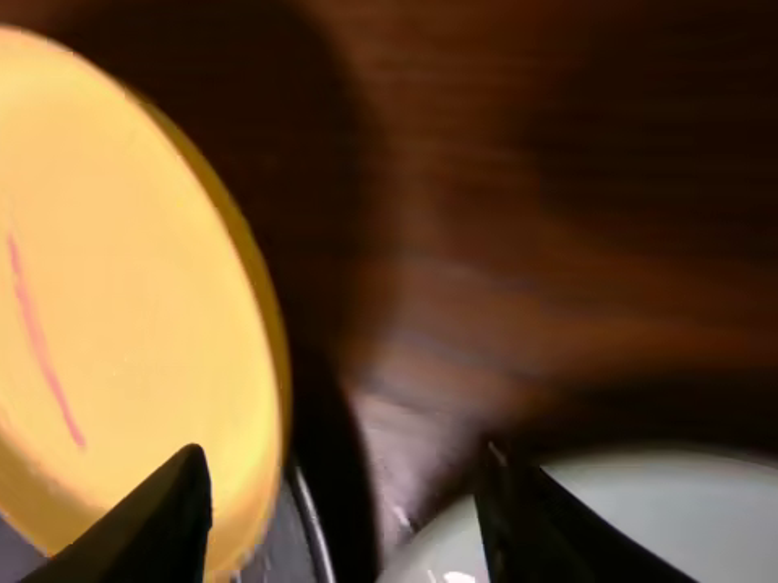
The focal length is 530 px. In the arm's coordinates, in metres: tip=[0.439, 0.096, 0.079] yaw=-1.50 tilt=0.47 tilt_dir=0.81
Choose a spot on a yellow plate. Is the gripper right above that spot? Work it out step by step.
Yellow plate: at (75, 292)
Spot straight below the gripper: (409, 375)
Offset right in the picture: about -0.126 m
Offset up in the picture: about 0.024 m
Picture right, in the arm's axes = (cos(yaw), sin(yaw)) = (cos(-1.50), sin(-1.50)) = (0.071, -0.997)
Picture up, in the arm's axes = (-sin(yaw), cos(yaw)) = (0.997, 0.071)
Move = offset right * picture right + offset up * picture up = -0.126 * (0.071, -0.997) + 0.024 * (0.997, 0.071) = (0.015, 0.127) m
Target = tip + move = (0.439, 0.096) + (0.015, 0.127) = (0.454, 0.223) m
Distance to move = sqrt(0.015^2 + 0.127^2) = 0.128 m
Lined up (within 0.02 m)? 0.128 >= 0.02, so no
